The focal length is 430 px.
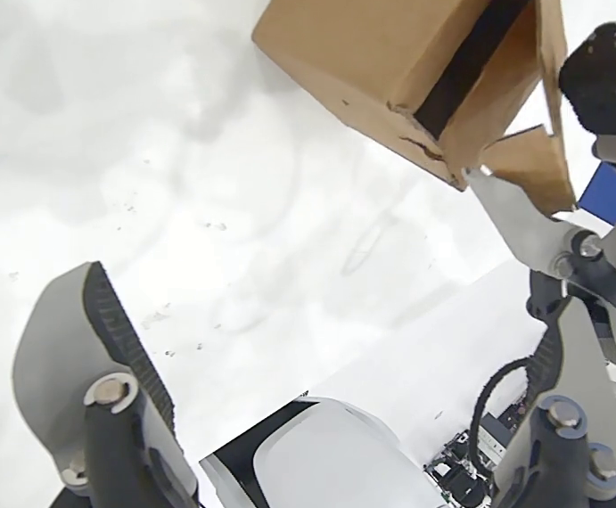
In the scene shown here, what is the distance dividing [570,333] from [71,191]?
182mm

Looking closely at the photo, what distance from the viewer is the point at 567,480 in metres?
0.066

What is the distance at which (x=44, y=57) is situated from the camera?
0.146 meters

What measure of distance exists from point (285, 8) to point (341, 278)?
0.682 feet

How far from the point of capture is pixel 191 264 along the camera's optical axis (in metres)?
0.237

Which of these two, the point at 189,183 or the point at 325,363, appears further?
the point at 325,363

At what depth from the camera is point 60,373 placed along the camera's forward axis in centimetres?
8.0

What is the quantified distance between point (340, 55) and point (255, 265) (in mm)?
147

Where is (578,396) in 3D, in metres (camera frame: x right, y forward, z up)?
(0.058, 0.084, -0.030)

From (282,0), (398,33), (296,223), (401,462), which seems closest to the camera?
(398,33)

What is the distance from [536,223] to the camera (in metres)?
0.145

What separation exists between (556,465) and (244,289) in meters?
0.224

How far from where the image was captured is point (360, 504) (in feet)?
1.507

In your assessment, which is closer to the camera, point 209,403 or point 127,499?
point 127,499

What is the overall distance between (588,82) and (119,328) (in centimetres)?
16.9

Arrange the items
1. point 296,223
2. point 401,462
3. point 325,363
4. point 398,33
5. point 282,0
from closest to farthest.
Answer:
point 398,33 → point 282,0 → point 296,223 → point 325,363 → point 401,462

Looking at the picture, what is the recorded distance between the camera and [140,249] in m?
0.212

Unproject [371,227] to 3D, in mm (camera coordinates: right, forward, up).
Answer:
(49, 327, 20)

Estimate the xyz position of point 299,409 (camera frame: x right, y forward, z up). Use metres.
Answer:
(-0.011, 0.589, -0.219)

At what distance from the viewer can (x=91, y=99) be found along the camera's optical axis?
162mm

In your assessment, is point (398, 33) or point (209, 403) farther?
point (209, 403)

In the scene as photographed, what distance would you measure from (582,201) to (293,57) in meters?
1.297

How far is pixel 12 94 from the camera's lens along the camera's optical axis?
14.6 cm
